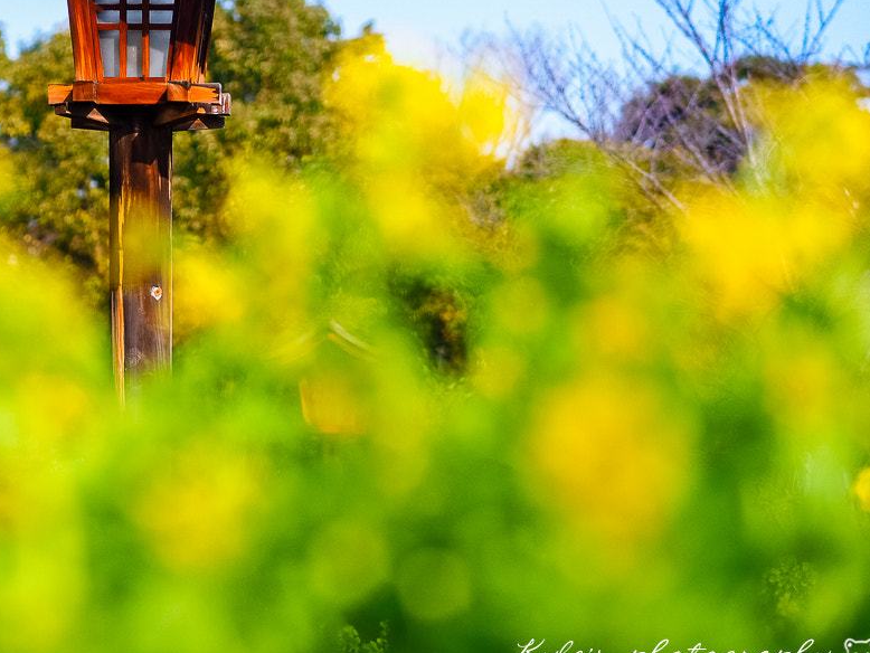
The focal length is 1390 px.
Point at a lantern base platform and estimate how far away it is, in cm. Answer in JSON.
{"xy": [141, 104], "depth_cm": 305.1}
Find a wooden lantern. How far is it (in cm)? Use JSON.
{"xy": [140, 37], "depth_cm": 312.2}
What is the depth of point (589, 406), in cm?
130.4
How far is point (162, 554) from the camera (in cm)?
131.6
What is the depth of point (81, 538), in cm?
132.7
